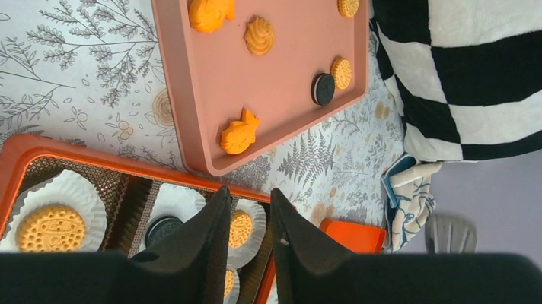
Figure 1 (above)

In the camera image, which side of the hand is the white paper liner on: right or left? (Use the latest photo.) left
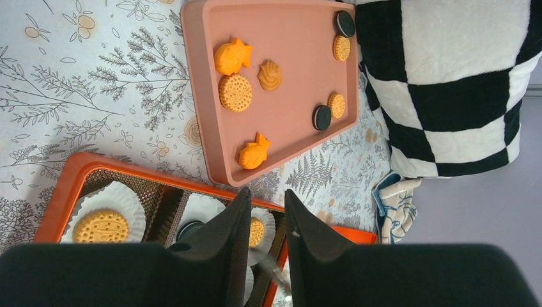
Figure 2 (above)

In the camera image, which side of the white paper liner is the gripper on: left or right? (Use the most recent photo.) right
